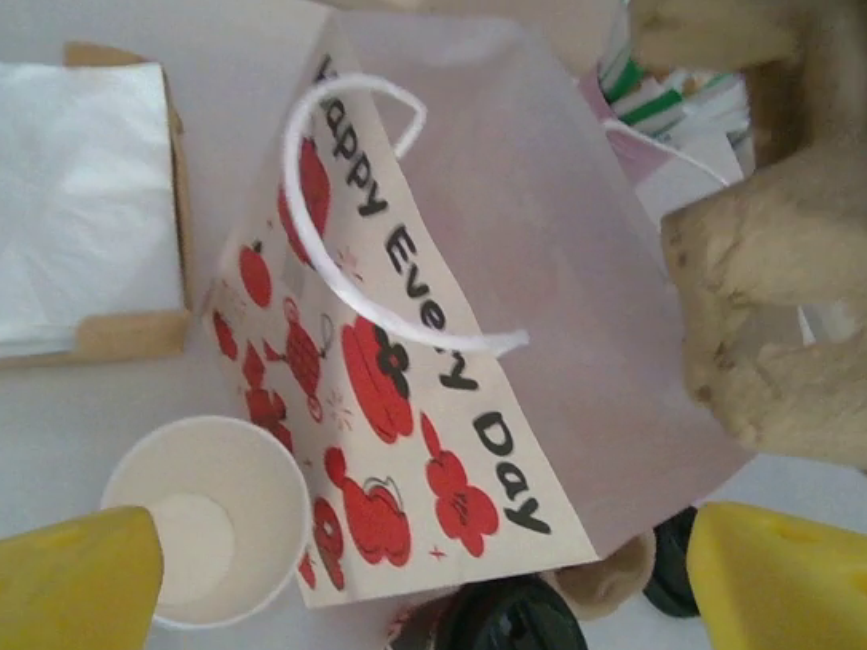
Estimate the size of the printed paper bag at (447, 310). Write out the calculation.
Real size: about 20.6 cm
Opposite edges: (343, 16), (540, 570)
Size in the image = sqrt((540 - 343)^2 + (570 - 16)^2) = 588 px
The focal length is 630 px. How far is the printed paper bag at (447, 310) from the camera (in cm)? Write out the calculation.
Depth = focal length * real size / size in the image = 630 * 20.6 / 588 = 22.1 cm
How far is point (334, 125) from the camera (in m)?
0.239
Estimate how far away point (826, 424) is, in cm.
13.8
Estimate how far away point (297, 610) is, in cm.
38.2
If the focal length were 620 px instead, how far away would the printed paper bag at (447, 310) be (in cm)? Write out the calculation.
Depth = focal length * real size / size in the image = 620 * 20.6 / 588 = 21.7 cm
